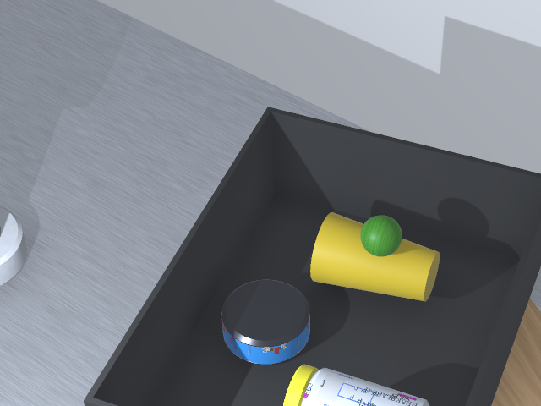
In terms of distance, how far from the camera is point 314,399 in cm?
109.9

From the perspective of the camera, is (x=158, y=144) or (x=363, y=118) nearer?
(x=158, y=144)

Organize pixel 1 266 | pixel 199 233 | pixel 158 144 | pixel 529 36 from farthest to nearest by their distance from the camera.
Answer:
pixel 529 36 → pixel 158 144 → pixel 1 266 → pixel 199 233

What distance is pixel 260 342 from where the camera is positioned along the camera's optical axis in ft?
4.03

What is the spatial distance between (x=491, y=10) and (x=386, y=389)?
2.197 ft

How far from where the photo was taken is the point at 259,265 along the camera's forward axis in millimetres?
1345

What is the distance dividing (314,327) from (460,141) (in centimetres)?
58.9

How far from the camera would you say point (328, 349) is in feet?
4.14

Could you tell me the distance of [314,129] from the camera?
1.33 m

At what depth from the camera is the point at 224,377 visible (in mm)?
1242

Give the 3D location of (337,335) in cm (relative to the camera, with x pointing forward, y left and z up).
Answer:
(127.6, -6.5, -12.9)

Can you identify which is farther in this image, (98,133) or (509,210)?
(98,133)

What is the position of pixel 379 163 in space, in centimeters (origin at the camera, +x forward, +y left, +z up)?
(132.8, -11.0, 4.0)

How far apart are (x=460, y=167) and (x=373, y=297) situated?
6.11 inches

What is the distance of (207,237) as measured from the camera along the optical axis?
125.2 cm

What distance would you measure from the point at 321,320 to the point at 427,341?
10.5 centimetres

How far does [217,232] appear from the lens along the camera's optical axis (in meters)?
1.28

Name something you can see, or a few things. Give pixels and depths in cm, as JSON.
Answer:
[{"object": "ball", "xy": [381, 235], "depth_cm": 123.3}, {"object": "can", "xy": [265, 321], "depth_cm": 124.4}]
